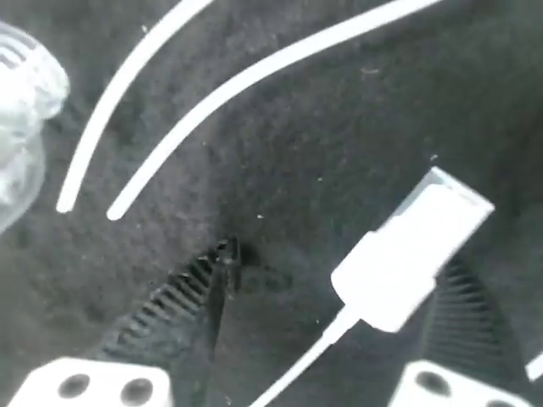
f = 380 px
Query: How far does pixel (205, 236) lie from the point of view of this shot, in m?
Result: About 0.122m.
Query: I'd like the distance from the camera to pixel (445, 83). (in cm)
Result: Around 9.5cm.
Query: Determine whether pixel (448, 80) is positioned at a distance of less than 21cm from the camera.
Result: yes
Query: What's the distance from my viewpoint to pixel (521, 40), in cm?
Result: Looks like 8.9cm.
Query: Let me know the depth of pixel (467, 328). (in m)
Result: 0.088m from the camera.
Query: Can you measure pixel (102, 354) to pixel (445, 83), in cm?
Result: Roughly 10.2cm in a straight line.
